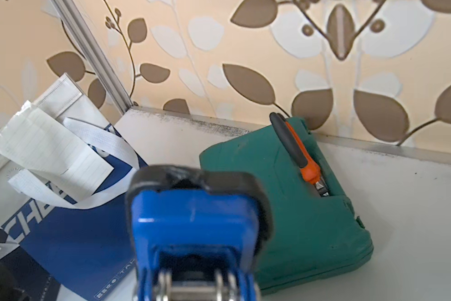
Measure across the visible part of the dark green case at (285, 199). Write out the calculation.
Physical span ~ 23.5 cm
Endpoints: (252, 132), (323, 278)
Span in pixels = sqrt((323 - 252)**2 + (278 - 132)**2) = 162 px
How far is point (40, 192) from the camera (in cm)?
38.2
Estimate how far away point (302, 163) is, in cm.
42.6
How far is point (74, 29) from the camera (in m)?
0.743
